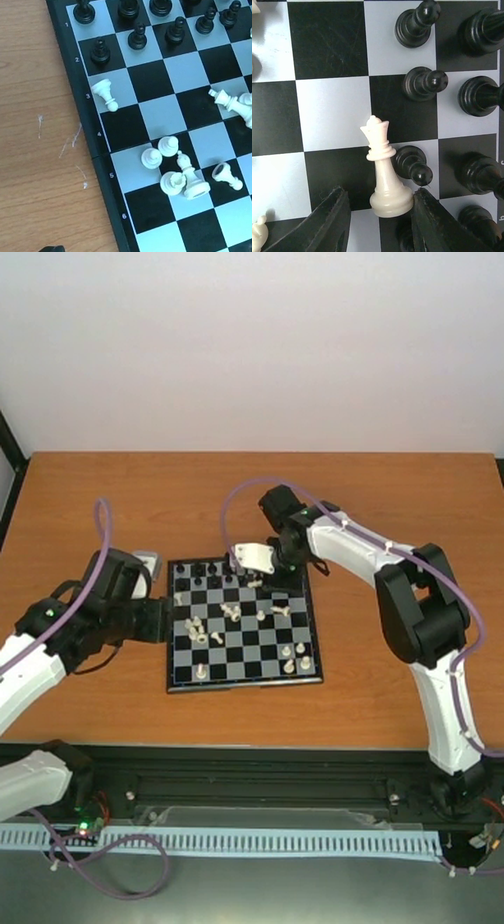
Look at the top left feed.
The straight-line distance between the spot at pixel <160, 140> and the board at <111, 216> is 3 in.
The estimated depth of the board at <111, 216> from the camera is 9 in.
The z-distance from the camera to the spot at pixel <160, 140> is 10 in.
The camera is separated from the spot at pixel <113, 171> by 10 in.
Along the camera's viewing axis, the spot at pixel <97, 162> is 10 in out.
